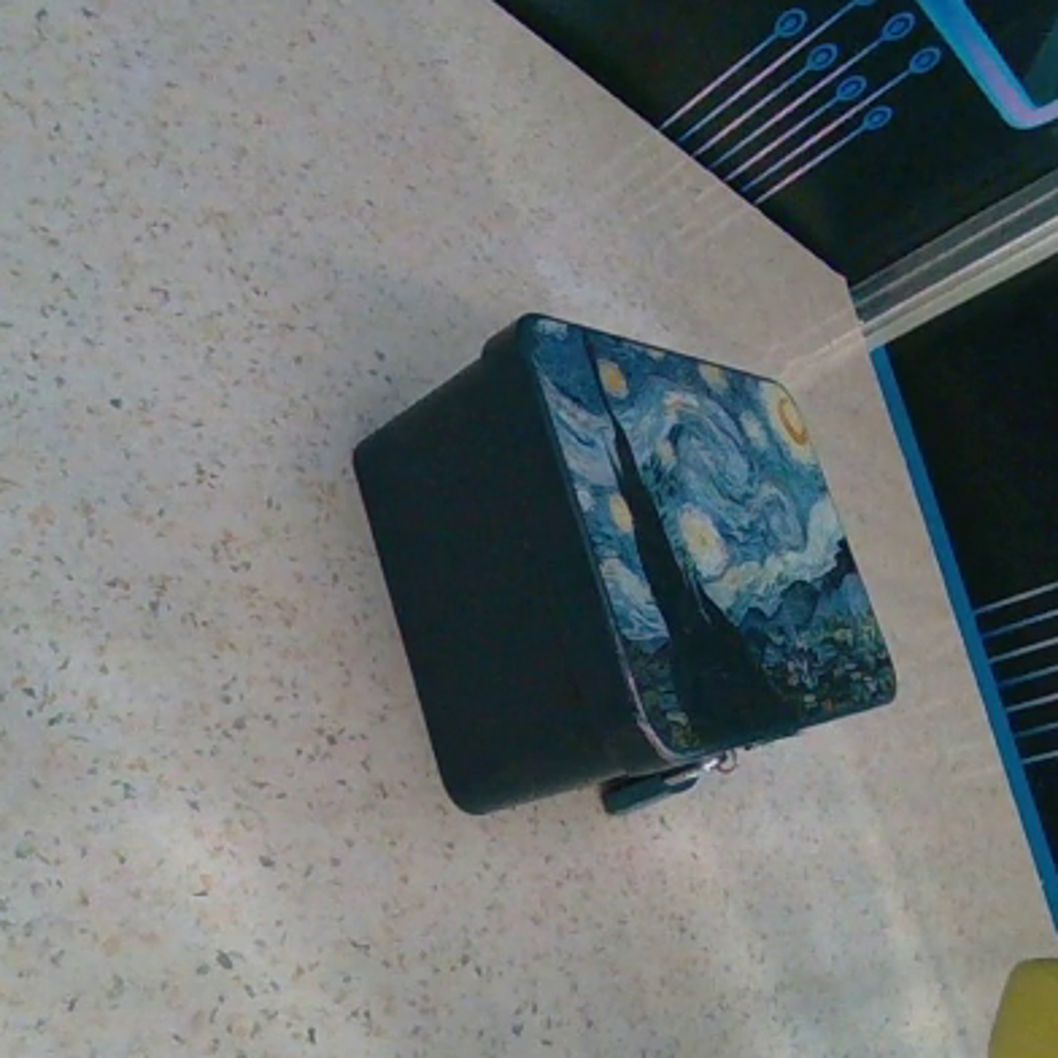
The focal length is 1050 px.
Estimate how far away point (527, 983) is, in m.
0.306
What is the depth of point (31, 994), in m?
0.209
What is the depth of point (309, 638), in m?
0.293
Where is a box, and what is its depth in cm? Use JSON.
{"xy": [635, 587], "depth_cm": 27.9}
